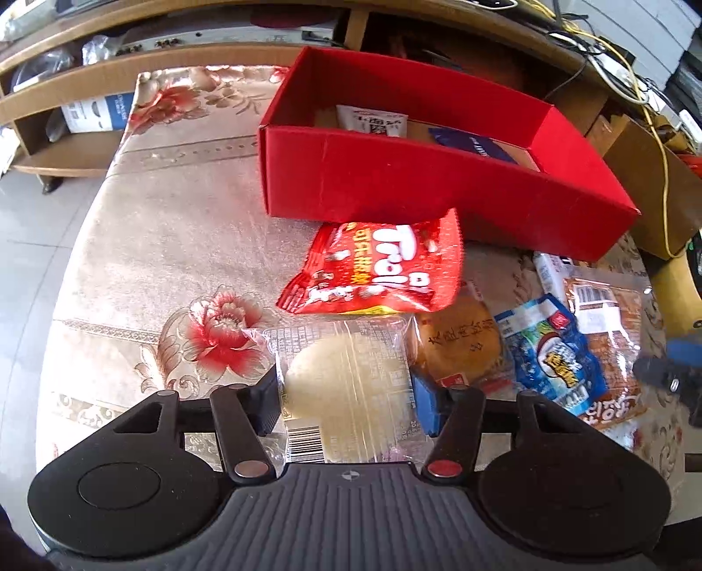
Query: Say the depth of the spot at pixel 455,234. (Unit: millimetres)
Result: Approximately 177 millimetres
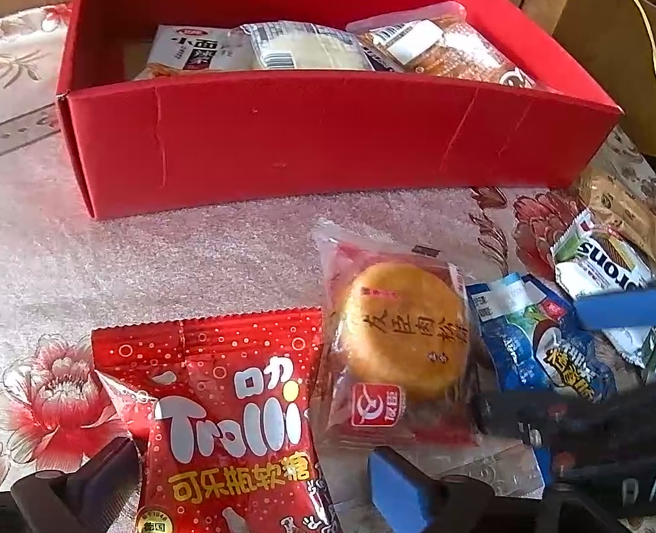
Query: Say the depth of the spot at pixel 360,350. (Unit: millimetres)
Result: Approximately 167 millimetres
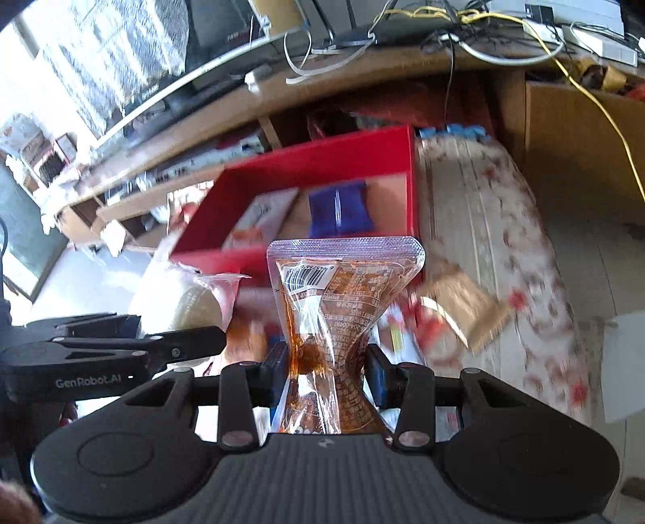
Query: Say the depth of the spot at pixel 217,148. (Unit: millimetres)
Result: Approximately 508 millimetres
